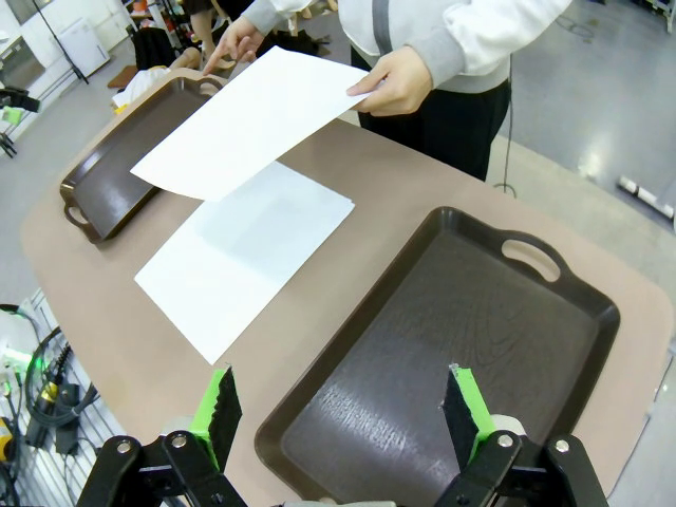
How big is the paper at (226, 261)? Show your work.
True span ≈ 29.5 cm
Opposite edges: (172, 322), (304, 176)
Span in pixels = √((304 - 172)² + (322 - 176)²) = 197 px
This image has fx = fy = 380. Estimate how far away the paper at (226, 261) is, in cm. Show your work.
Distance from the camera = focal length × true span / span in pixels = 380 × 29.5 / 197 = 56.9 cm
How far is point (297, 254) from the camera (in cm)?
51.8
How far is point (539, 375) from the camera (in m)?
0.388
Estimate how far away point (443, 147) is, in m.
0.778
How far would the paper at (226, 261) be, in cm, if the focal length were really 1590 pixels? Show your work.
Distance from the camera = focal length × true span / span in pixels = 1590 × 29.5 / 197 = 238.1 cm
